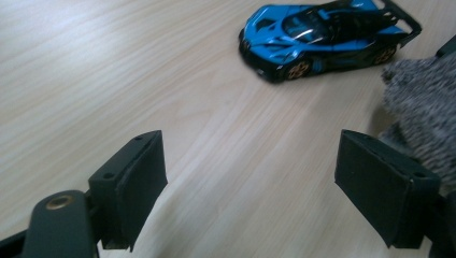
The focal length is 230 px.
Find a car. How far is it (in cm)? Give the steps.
Position in the image: (302, 40)
Edges: (238, 45), (419, 34)
Size in the image = √((419 − 238)² + (45 − 34)²) = 181 px
Actual size ≈ 14.9 cm
Depth = focal length × actual size ÷ size in the image = 230 × 14.9 ÷ 181 = 18.9 cm
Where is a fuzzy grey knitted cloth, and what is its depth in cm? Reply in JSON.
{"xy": [419, 99], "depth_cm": 12.2}
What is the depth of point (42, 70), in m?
0.160
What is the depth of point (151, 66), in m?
0.176
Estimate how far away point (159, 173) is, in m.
0.087
